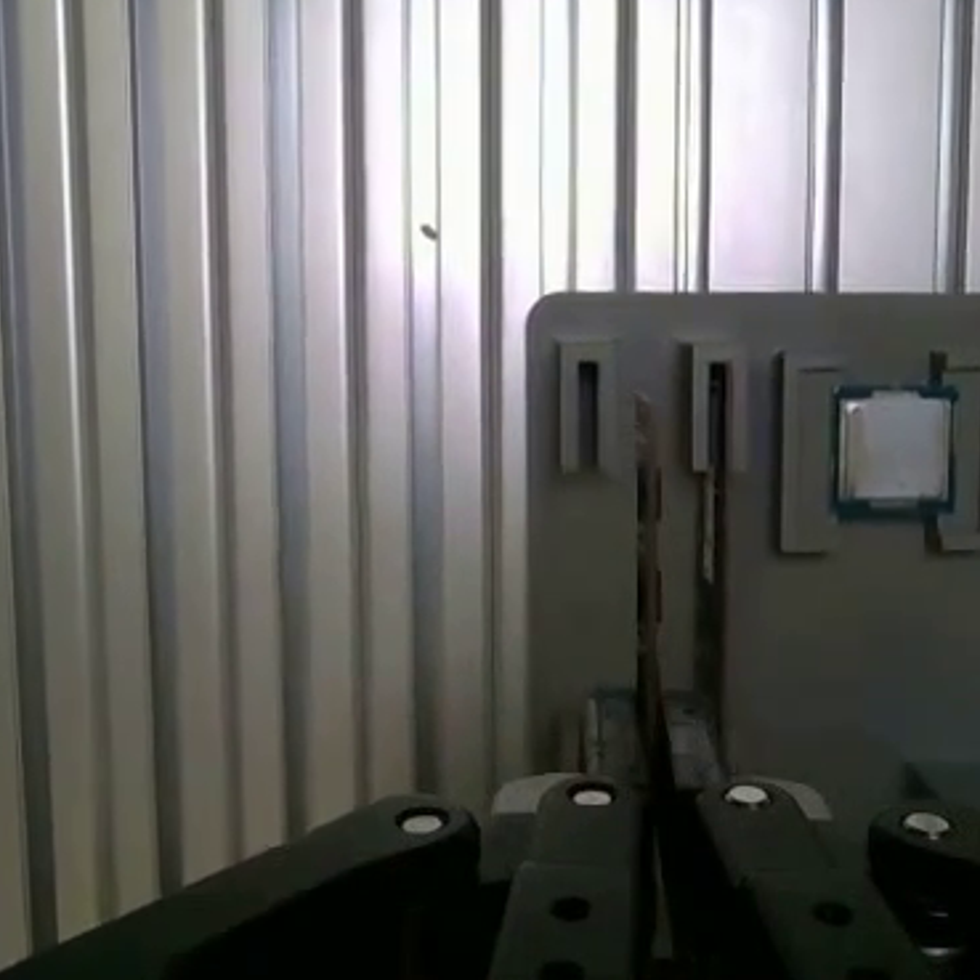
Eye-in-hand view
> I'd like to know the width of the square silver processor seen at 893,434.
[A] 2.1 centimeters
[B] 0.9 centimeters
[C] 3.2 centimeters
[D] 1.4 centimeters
C
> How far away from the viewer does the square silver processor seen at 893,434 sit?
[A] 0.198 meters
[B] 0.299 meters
B
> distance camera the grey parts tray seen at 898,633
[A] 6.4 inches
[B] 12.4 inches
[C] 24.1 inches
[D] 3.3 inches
B
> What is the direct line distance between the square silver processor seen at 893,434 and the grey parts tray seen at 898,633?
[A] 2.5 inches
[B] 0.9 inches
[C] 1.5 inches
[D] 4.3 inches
A
